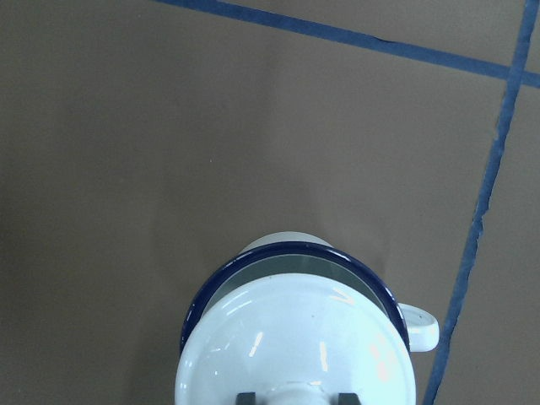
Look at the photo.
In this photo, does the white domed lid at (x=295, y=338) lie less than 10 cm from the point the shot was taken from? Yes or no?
No
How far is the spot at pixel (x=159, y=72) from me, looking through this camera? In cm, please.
About 28.1 cm
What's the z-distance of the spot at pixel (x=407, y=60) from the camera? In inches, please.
About 10.8 in
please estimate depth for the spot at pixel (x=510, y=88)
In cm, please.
About 27.5 cm
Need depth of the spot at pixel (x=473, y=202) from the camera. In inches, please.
About 11.0 in
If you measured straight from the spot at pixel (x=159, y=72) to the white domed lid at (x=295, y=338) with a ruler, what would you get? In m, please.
About 0.217 m
